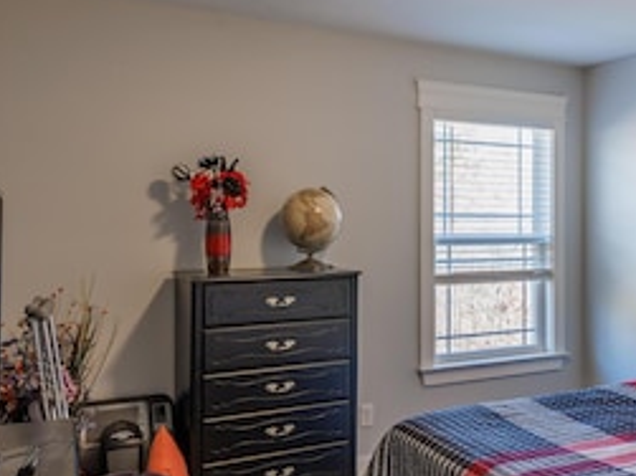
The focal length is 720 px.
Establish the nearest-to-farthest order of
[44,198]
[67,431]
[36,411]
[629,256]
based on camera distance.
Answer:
[67,431]
[36,411]
[44,198]
[629,256]

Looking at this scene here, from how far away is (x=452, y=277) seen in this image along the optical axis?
164 inches

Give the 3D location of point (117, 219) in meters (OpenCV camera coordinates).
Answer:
(-0.89, -0.09, 3.50)

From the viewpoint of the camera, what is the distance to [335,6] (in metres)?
3.42

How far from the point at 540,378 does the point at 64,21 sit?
3.26 m

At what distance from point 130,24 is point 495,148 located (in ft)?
6.98

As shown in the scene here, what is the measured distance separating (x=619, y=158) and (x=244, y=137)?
225 centimetres

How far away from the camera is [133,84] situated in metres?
3.51

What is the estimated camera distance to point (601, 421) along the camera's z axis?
2.48 metres

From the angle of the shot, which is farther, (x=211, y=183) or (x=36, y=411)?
(x=211, y=183)

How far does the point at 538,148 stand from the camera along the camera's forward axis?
439cm

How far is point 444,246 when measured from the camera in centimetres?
416

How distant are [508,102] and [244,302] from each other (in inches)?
81.7

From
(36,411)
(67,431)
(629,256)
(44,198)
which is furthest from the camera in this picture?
(629,256)

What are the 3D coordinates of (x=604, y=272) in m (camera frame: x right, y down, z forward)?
(1.82, 0.22, 4.30)

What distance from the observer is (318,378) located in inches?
131

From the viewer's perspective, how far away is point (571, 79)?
4.42m

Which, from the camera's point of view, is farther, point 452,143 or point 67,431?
point 452,143

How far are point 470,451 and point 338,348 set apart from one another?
1199 mm

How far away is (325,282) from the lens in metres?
3.36

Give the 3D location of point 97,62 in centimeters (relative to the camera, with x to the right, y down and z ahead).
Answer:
(-96, -80, 345)

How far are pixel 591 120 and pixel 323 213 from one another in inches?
80.1

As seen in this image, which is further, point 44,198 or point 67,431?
point 44,198
